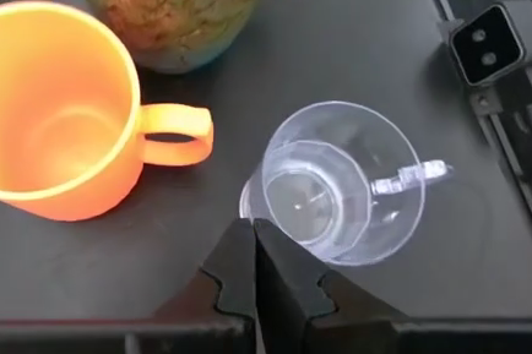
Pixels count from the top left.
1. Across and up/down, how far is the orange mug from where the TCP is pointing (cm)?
11.6 cm left and 0.2 cm up
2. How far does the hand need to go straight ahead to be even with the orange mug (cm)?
around 12.9 cm
